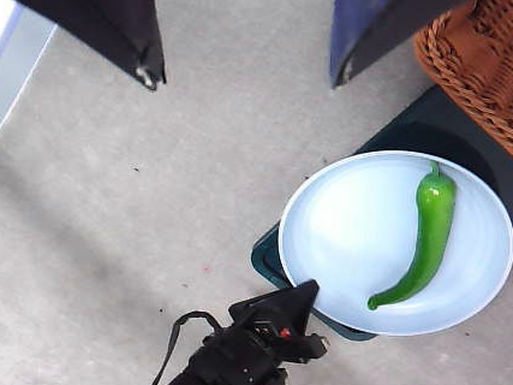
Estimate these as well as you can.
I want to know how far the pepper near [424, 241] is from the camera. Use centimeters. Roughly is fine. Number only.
48
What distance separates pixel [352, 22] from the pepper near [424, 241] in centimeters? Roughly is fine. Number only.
40
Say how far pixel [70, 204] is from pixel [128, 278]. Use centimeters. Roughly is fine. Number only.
11
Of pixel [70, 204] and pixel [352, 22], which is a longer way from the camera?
pixel [70, 204]
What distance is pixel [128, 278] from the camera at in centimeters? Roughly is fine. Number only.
61
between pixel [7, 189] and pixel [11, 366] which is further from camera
pixel [11, 366]
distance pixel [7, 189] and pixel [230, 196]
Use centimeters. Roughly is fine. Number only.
24
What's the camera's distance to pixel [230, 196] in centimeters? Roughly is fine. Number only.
53
